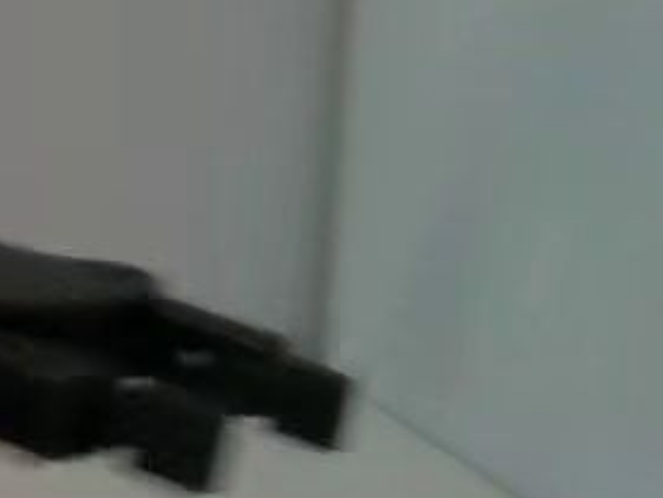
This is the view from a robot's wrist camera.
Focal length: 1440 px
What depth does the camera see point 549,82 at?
Roughly 69.0 cm.
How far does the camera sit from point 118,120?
Roughly 83.8 cm.
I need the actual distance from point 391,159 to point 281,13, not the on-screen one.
Roughly 11.1 cm.
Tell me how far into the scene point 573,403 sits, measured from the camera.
Roughly 67.8 cm.
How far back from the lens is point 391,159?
Roughly 83.4 cm.
